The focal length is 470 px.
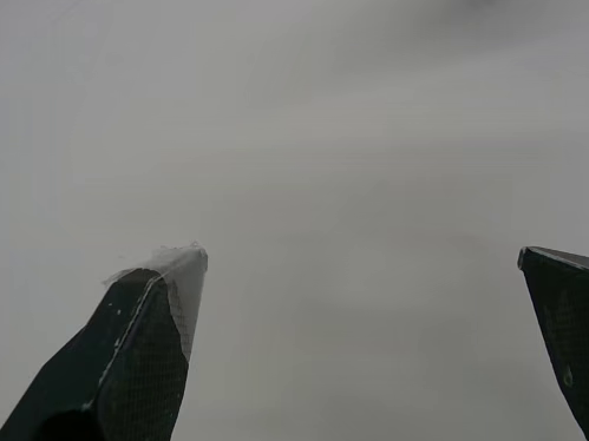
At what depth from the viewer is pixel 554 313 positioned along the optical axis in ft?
0.280

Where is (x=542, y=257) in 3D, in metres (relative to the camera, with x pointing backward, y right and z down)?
(-0.090, 0.049, 0.007)

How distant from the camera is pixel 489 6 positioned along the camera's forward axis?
0.596 ft

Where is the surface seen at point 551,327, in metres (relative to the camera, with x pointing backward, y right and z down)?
(-0.086, 0.049, 0.021)

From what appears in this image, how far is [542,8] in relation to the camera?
0.556 ft

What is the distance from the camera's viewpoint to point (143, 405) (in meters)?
0.067

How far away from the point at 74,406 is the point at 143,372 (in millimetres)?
12

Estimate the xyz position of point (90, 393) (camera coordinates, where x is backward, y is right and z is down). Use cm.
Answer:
(-5.7, -2.5, 2.1)

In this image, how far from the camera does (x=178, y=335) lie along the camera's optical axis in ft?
0.271

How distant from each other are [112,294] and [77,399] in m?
0.019

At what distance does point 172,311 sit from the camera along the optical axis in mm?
80

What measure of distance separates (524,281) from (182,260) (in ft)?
0.235

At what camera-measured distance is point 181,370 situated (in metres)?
0.082

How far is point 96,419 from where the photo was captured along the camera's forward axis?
56 millimetres

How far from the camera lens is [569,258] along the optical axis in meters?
0.085
